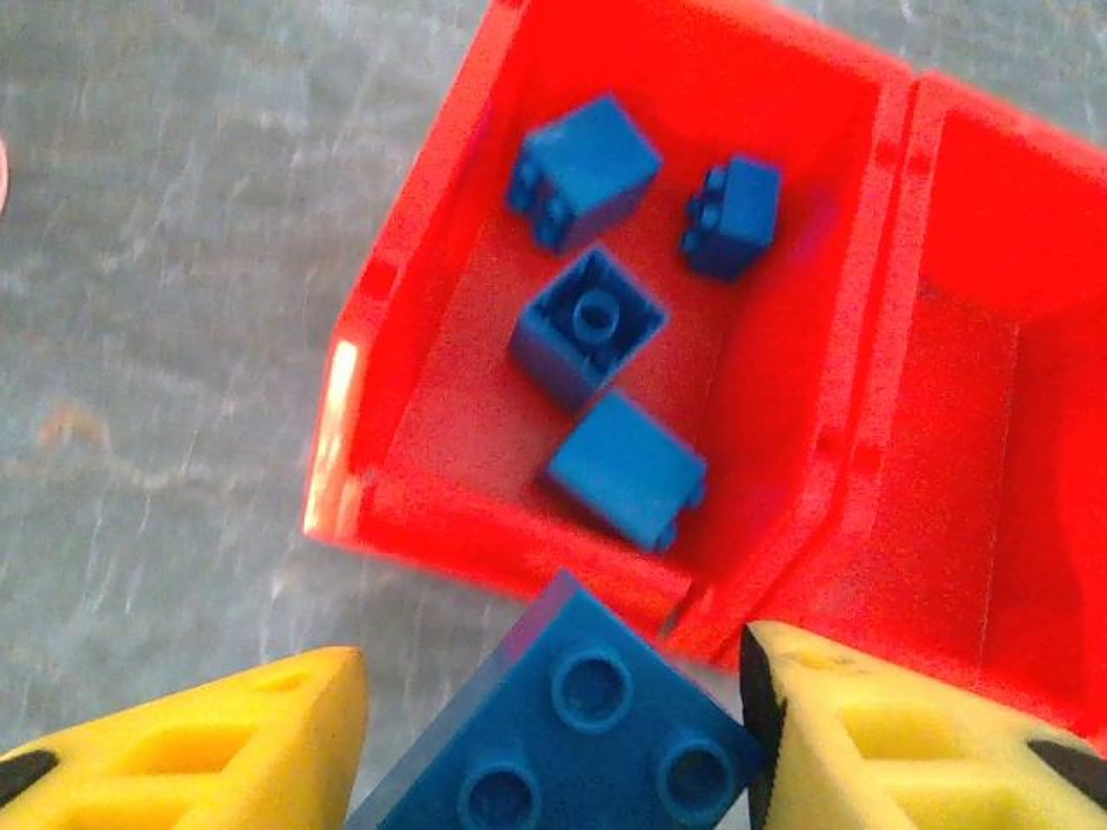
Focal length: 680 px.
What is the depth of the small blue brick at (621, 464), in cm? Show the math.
True span ≈ 3.8 cm
Edge pixels: (576, 430), (680, 509)
Span in pixels = sqrt((680 - 576)^2 + (509 - 430)^2) = 131 px
Distance from the camera = focal length * true span / span in pixels = 680 * 3.8 / 131 = 19.7 cm
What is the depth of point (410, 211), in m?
0.16
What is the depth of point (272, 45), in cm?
25.0
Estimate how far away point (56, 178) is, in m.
0.22
